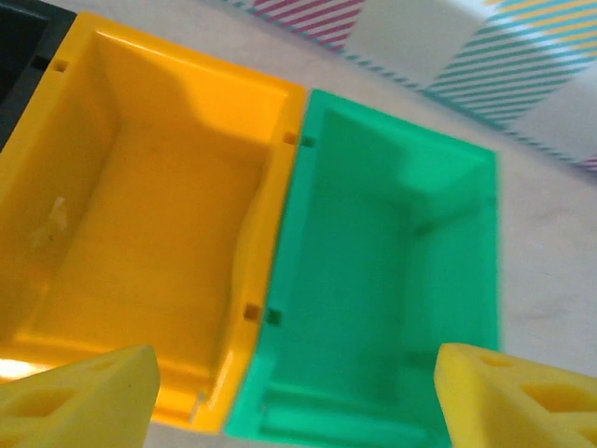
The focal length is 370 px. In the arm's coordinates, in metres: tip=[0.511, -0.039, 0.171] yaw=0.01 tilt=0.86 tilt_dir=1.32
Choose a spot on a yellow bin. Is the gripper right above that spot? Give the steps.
Yellow bin: at (141, 215)
Spot straight below the gripper: (250, 365)
Offset right in the image ≈ -0.060 m
Offset up in the image ≈ 0.090 m
Image right, in the arm's axes = (cos(yaw), sin(yaw)) = (cos(0.01), sin(0.01)) = (1.000, 0.010)
Image up, in the arm's axes = (-sin(yaw), cos(yaw)) = (-0.010, 1.000)
Move = offset right · image right + offset up · image up = -0.060 · (1.000, 0.010) + 0.090 · (-0.010, 1.000) = (-0.061, 0.089) m
Target = tip + move = (0.511, -0.039) + (-0.061, 0.089) = (0.450, 0.050) m
Length of the move = √((-0.061)² + 0.089²) = 0.108 m
Lined up (within 0.02 m)? 0.108 ≥ 0.02, so no
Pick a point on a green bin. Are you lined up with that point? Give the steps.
Green bin: at (382, 281)
Spot straight below the gripper: (250, 365)
Offset right in the image ≈ 0.105 m
Offset up in the image ≈ 0.055 m
Image right, in the arm's axes = (cos(yaw), sin(yaw)) = (cos(0.01), sin(0.01)) = (1.000, 0.010)
Image up, in the arm's axes = (-sin(yaw), cos(yaw)) = (-0.010, 1.000)
Move = offset right · image right + offset up · image up = 0.105 · (1.000, 0.010) + 0.055 · (-0.010, 1.000) = (0.104, 0.056) m
Target = tip + move = (0.511, -0.039) + (0.104, 0.056) = (0.615, 0.017) m
Length of the move = √(0.104² + 0.056²) = 0.118 m
Lined up (within 0.02 m)? 0.118 ≥ 0.02, so no
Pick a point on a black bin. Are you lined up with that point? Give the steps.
Black bin: at (23, 38)
Spot straight below the gripper: (250, 365)
Offset right in the image ≈ -0.123 m
Offset up in the image ≈ 0.160 m
Image right, in the arm's axes = (cos(yaw), sin(yaw)) = (cos(0.01), sin(0.01)) = (1.000, 0.010)
Image up, in the arm's axes = (-sin(yaw), cos(yaw)) = (-0.010, 1.000)
Move = offset right · image right + offset up · image up = -0.123 · (1.000, 0.010) + 0.160 · (-0.010, 1.000) = (-0.125, 0.159) m
Target = tip + move = (0.511, -0.039) + (-0.125, 0.159) = (0.386, 0.120) m
Length of the move = √((-0.125)² + 0.159²) = 0.202 m
Lined up (within 0.02 m)? 0.202 ≥ 0.02, so no
